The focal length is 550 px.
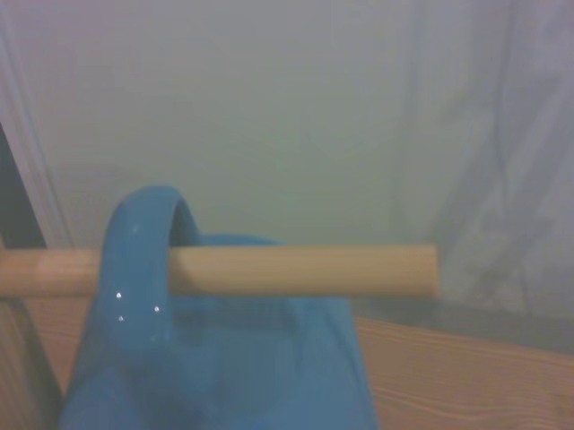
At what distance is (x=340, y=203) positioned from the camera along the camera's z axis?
0.777m

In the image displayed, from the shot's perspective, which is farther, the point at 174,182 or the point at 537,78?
the point at 174,182

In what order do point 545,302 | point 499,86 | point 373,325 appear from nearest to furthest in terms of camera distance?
point 373,325
point 499,86
point 545,302

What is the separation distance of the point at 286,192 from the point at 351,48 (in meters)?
0.231

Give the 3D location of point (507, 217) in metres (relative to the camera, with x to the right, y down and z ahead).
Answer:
(0.286, -0.001, 0.717)

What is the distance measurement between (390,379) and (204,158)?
458 mm

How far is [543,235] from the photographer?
28.23 inches

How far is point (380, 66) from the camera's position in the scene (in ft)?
2.107

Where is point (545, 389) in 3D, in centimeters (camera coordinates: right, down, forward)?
(20.4, 13.5, 43.7)

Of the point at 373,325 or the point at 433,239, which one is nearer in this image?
the point at 373,325

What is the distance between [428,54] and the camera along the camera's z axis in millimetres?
619

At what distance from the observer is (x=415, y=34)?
2.002 ft

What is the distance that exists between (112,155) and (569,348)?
0.740 meters

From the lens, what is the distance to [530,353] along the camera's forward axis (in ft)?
1.522

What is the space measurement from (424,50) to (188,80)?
0.301 meters

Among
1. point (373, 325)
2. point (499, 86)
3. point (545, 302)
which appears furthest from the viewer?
point (545, 302)

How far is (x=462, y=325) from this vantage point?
33.53 inches

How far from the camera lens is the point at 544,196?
2.247ft

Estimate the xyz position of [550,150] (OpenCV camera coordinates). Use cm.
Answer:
(30.8, -7.8, 64.8)

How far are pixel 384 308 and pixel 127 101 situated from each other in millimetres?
497

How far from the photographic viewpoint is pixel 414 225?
0.764 metres

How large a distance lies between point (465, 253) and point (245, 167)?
1.081 feet
